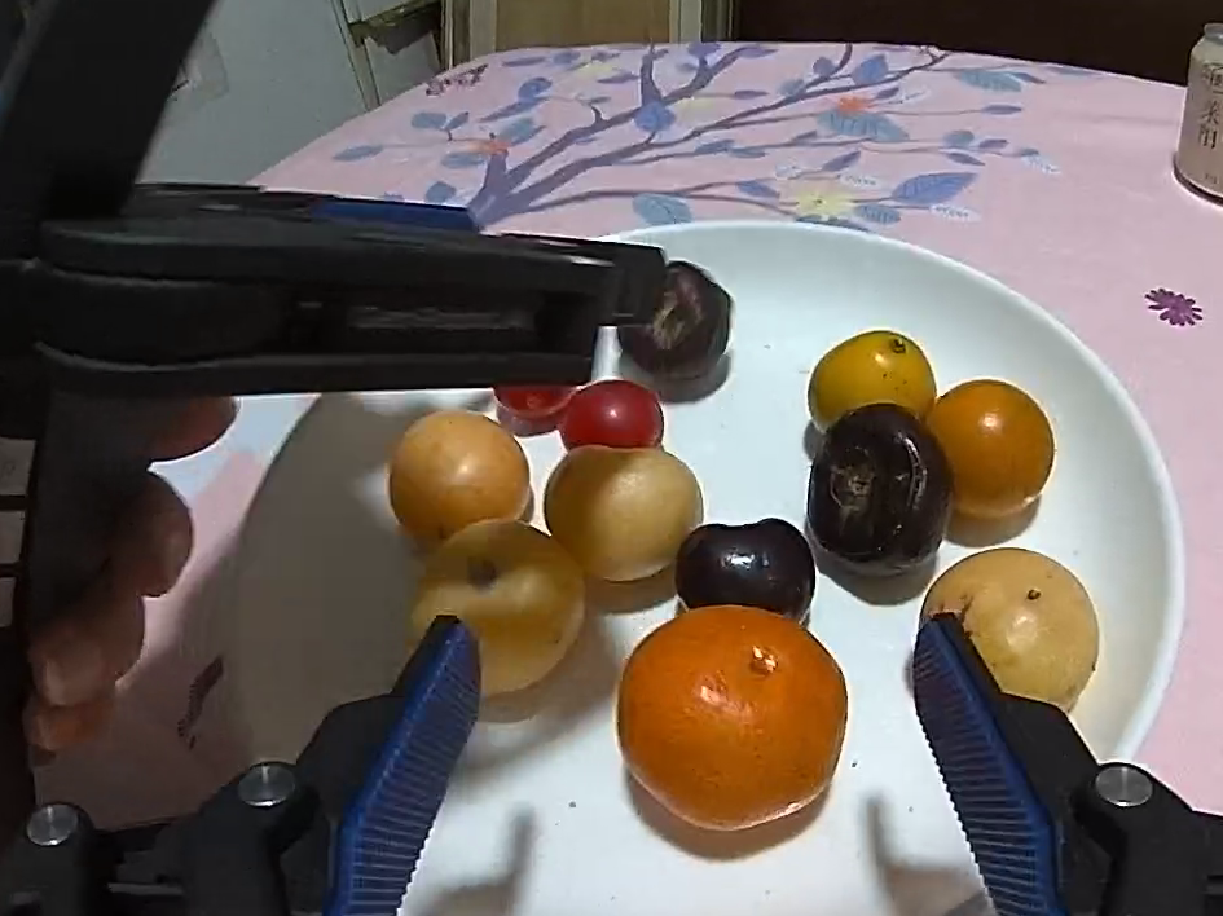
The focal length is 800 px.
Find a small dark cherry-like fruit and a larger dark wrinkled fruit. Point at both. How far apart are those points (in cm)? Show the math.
Small dark cherry-like fruit: pixel (743, 567), depth ≈ 18.4 cm
Larger dark wrinkled fruit: pixel (876, 489), depth ≈ 19.1 cm
Difference in the image plane ≈ 3.7 cm
Depth difference = 19.1 − 18.4 = 0.7 cm
Distance = √(difference in the image plane² + depth difference²) = √(3.7² + 0.7²) = 3.8 cm
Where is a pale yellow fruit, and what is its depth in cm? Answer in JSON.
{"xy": [1013, 622], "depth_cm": 14.7}
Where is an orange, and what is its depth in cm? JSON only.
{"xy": [733, 717], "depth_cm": 14.0}
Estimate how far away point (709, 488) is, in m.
0.238
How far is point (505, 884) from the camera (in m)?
0.147
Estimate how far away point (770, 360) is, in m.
0.276
